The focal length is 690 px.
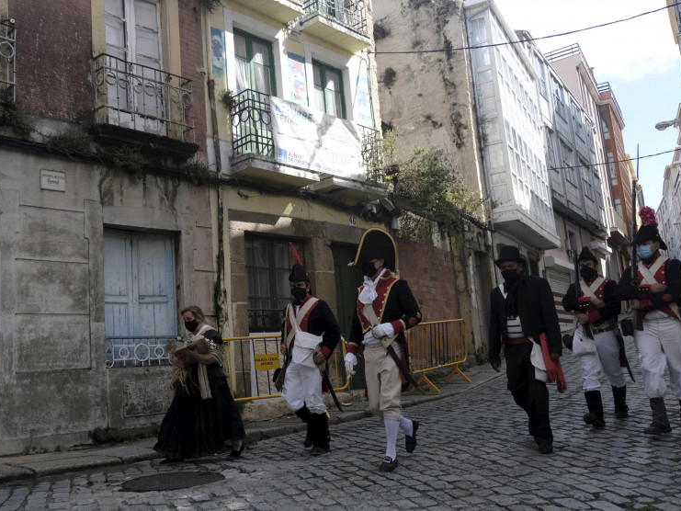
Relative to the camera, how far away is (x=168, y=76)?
1047 centimetres

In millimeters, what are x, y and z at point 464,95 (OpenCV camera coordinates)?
(3636, -4698, 20149)

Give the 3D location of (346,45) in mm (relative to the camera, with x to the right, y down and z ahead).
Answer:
(133, -4326, 14172)

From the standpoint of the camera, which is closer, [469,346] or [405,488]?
[405,488]

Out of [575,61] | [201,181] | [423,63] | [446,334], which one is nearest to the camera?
[201,181]

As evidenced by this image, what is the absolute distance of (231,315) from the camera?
10644 millimetres

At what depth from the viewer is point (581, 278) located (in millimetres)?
7647

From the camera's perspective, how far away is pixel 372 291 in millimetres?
6288

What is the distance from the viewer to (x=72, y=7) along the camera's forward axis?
9.48 meters

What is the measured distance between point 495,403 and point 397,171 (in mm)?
6975

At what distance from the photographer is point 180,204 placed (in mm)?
10271

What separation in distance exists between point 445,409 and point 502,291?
3406 millimetres

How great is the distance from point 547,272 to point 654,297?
20542 mm

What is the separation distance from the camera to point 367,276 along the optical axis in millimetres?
6410

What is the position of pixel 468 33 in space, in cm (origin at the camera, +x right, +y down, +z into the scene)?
(383, -665, 2060)

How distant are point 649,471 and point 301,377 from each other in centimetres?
319

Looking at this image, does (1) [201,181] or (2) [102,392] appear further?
(1) [201,181]

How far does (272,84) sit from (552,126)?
1970 cm

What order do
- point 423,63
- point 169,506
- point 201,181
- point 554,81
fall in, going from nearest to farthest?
point 169,506 → point 201,181 → point 423,63 → point 554,81

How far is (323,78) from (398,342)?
9.03m

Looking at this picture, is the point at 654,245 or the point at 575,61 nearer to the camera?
the point at 654,245

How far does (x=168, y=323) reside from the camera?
10.0m

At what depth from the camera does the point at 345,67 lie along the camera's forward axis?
14.4m
